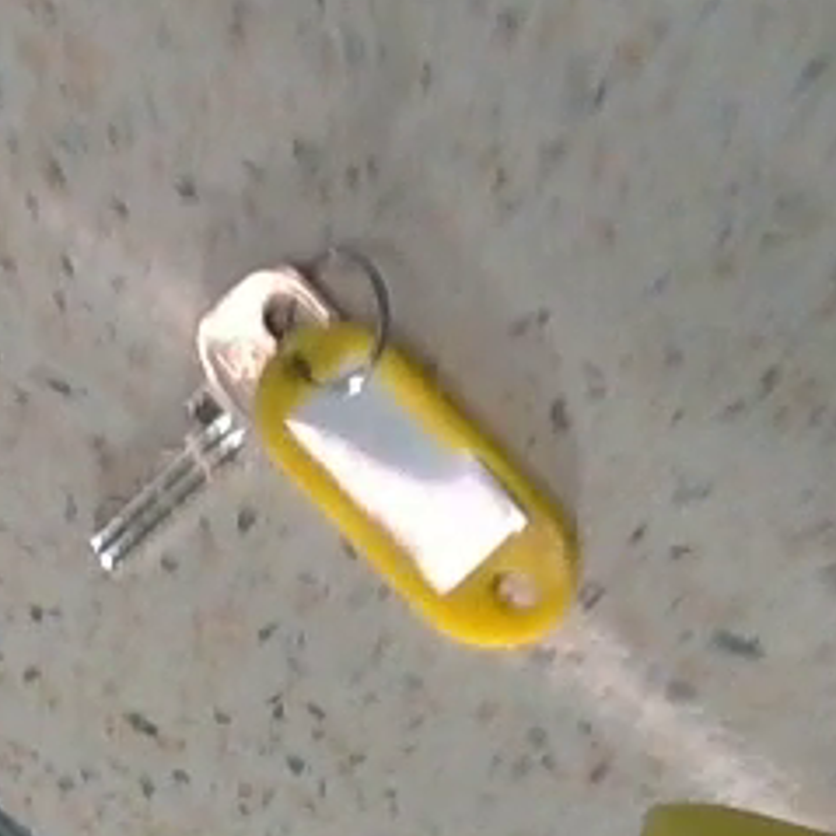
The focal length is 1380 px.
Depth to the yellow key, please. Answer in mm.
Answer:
About 172mm.
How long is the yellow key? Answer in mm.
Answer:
About 48mm.
